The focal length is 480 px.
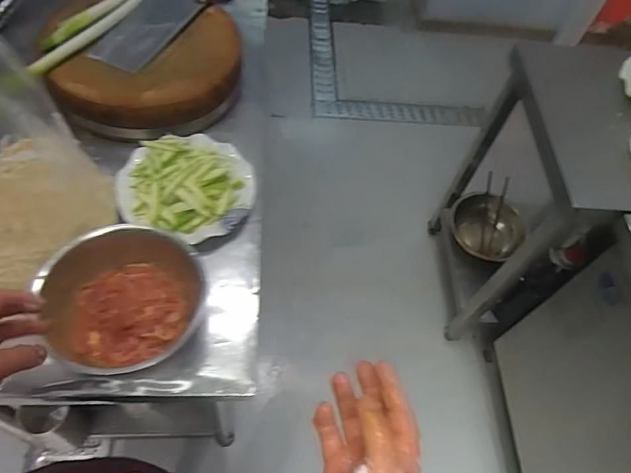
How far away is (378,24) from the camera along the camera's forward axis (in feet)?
8.35

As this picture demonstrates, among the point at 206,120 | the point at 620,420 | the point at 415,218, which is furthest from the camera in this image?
the point at 415,218

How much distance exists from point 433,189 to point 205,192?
50.21 inches

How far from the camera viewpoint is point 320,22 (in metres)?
2.51

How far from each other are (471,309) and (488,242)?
30.8 centimetres

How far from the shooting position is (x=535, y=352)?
151.1 cm

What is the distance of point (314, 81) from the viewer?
2235 mm

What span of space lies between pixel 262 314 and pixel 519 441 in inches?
35.78

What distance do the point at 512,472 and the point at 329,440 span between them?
135.1cm

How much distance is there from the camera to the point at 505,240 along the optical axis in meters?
1.59

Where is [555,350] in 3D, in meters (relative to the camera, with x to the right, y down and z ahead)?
(0.743, 0.353, 1.486)

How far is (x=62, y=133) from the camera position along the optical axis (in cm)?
72.5

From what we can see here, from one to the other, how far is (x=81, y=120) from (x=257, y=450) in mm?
1049

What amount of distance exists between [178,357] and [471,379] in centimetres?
119.4

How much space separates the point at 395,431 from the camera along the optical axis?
39.8 centimetres

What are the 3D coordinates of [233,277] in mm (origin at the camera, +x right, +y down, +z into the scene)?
(-127, 63, 747)

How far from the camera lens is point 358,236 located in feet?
5.86

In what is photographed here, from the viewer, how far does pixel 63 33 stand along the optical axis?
2.917ft

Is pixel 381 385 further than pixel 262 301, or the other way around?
pixel 262 301

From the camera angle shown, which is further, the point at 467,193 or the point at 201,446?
the point at 467,193

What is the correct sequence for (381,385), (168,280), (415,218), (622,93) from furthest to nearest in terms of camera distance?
(415,218)
(622,93)
(168,280)
(381,385)

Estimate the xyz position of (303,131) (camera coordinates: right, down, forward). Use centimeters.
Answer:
(-5.3, -45.3, 207.4)
